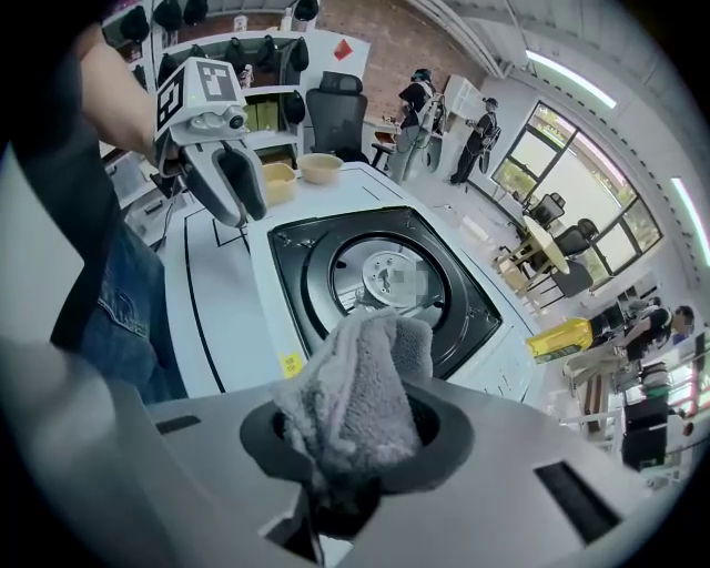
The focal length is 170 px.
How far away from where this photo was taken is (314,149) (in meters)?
1.005

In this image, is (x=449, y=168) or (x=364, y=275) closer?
(x=364, y=275)

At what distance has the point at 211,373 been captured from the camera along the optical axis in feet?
0.534

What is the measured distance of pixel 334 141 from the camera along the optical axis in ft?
3.739

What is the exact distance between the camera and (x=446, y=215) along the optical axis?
6.812 feet

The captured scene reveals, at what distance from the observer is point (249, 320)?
0.683 ft

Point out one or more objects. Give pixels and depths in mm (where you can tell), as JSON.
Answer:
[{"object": "grey cloth", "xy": [361, 377]}, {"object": "burner", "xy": [388, 277], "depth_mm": 180}]

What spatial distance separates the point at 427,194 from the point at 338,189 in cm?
246.4

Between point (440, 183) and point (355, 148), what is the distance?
2249 millimetres

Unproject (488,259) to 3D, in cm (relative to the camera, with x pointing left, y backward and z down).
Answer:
(-169.3, -184.0, -36.1)

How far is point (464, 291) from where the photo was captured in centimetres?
18.5

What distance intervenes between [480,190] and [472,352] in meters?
4.774

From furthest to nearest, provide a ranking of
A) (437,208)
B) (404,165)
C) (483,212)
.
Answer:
(483,212), (437,208), (404,165)

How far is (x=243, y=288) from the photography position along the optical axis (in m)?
0.228

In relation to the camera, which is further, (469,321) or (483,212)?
(483,212)

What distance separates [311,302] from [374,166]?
5.330 ft

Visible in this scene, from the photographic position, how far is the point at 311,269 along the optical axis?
0.165 meters

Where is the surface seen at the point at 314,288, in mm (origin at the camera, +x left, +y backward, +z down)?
(40, -155, 2)
